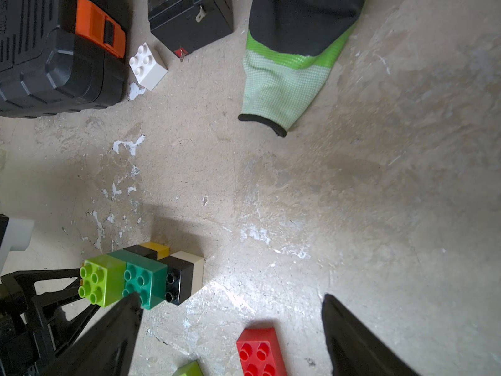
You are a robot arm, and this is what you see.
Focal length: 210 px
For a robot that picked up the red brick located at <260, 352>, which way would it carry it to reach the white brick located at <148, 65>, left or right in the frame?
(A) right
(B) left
B
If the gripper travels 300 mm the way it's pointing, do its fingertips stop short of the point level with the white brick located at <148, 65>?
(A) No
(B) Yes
A
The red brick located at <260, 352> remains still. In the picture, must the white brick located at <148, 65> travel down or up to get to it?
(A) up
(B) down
B
